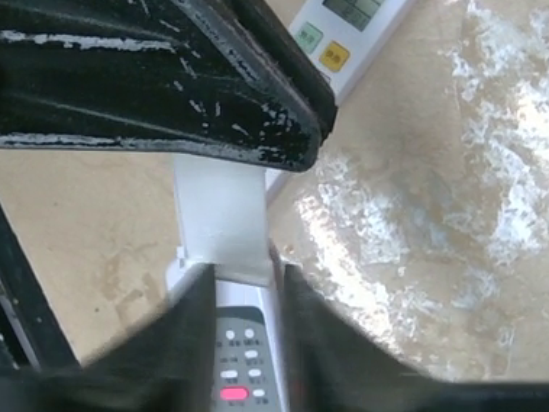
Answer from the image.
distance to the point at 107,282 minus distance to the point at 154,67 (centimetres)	20
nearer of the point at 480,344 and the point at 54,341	point at 480,344
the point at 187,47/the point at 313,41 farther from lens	point at 313,41
